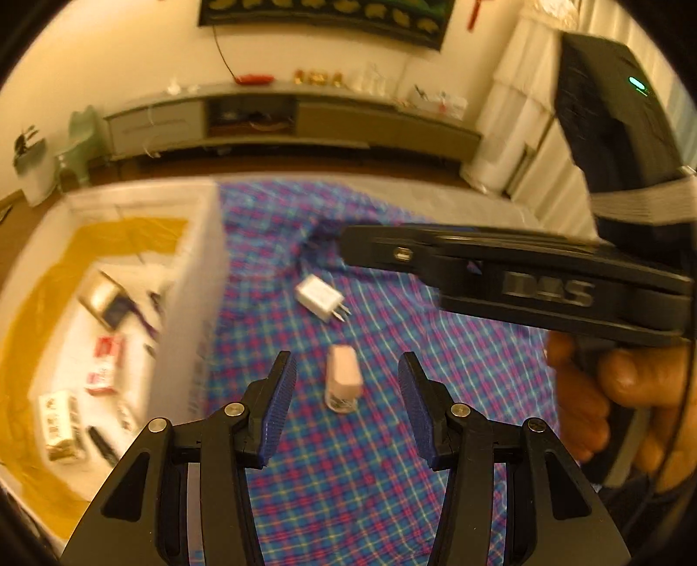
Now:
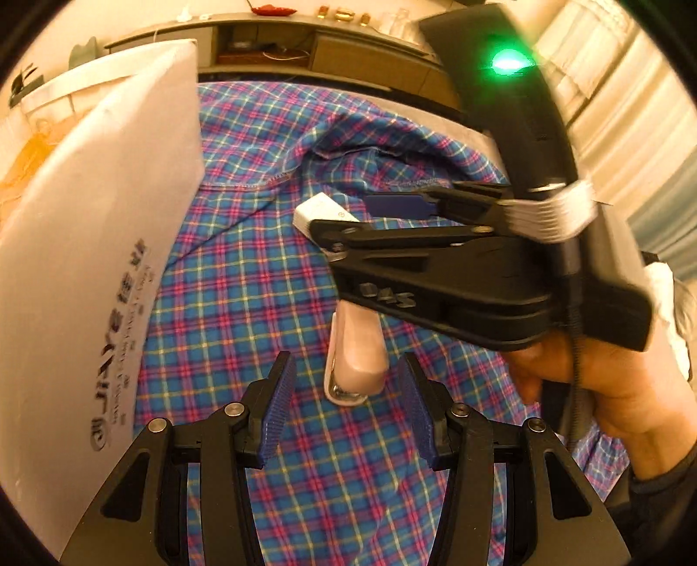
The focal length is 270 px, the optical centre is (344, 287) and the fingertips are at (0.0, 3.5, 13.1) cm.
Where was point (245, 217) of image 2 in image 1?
[262, 298]
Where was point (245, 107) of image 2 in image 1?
[252, 210]
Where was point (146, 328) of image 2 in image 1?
[203, 393]
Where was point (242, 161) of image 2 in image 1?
[256, 254]
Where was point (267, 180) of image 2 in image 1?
[276, 270]
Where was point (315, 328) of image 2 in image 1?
[317, 366]
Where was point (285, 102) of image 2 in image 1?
[280, 202]
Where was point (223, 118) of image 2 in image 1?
[237, 221]
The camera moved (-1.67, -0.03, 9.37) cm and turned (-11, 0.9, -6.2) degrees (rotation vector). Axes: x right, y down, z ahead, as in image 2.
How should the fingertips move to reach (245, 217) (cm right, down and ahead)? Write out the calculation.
Same point in image 1: (262, 298)
Lens distortion: too large to triangulate
Depth: about 18.4 cm
Right of the camera: about -7.3 cm
Down from the camera: about -5.1 cm
From the fingertips = (right, down, depth) - fingertips = (-7.3, -5.1, 18.4) - (0.0, 3.5, 13.1) = (-7.3, -8.6, 5.3) cm
Between the fingers? no
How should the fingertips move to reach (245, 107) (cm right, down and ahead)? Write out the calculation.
Same point in image 1: (252, 210)
Lens distortion: too large to triangulate
Depth: about 21.0 cm
Right of the camera: about -9.7 cm
Down from the camera: about -17.8 cm
From the fingertips = (right, down, depth) - fingertips = (-9.7, -17.8, 21.0) - (0.0, 3.5, 13.1) = (-9.7, -21.3, 7.9) cm
Between the fingers? no
